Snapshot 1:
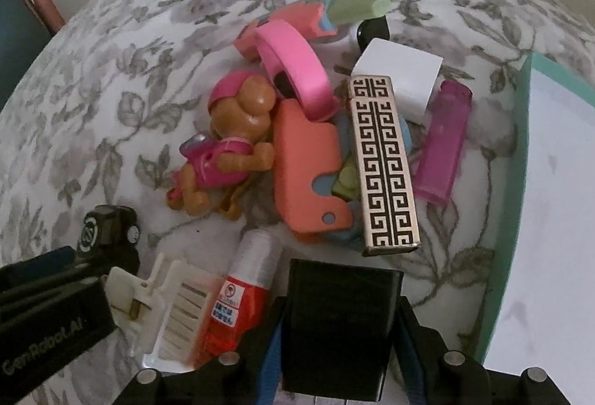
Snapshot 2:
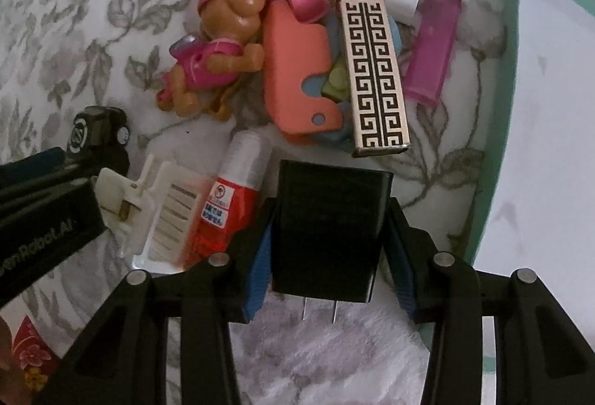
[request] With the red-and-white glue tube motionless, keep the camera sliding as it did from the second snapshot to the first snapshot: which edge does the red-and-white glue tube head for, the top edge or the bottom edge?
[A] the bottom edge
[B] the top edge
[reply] [A] the bottom edge
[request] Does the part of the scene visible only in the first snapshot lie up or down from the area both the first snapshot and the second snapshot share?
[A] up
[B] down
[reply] [A] up
